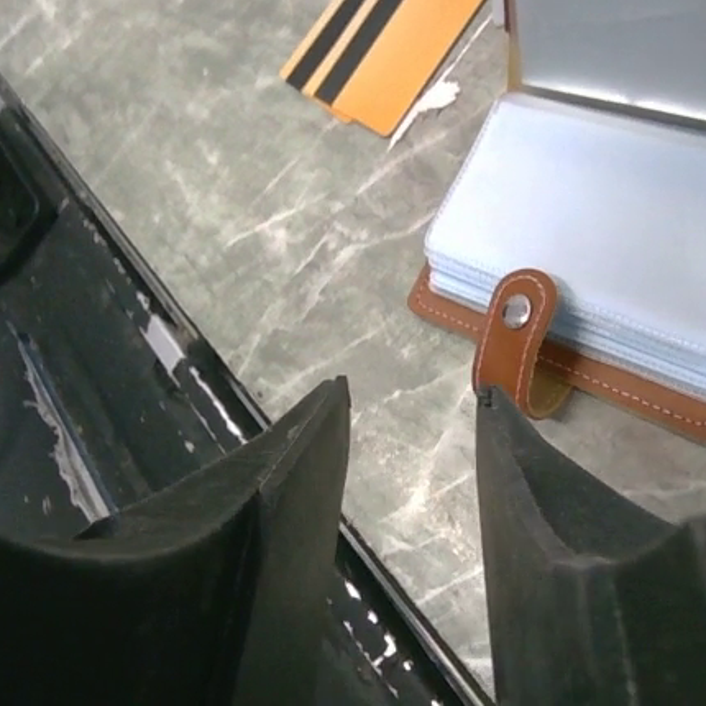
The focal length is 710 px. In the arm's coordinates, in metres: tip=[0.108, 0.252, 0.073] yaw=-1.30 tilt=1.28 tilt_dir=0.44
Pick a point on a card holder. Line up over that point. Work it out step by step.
Card holder: at (647, 181)
Where the gripper would land: (530, 445)
Error right in the picture ≈ 0.044 m
Error up in the picture ≈ 0.066 m
Picture right, in the arm's axes = (cos(yaw), sin(yaw)) = (cos(-1.30), sin(-1.30)) = (0.267, -0.964)
Picture up, in the arm's axes = (-sin(yaw), cos(yaw)) = (0.964, 0.267)
Move = error right × picture right + error up × picture up = 0.044 × (0.267, -0.964) + 0.066 × (0.964, 0.267) = (0.075, -0.025) m
New position = tip + move = (0.108, 0.252) + (0.075, -0.025) = (0.183, 0.227) m
Distance to move = √(0.075² + (-0.025)²) = 0.079 m
Lined up to begin with (within 0.02 m)? 0.079 ≥ 0.02, so no
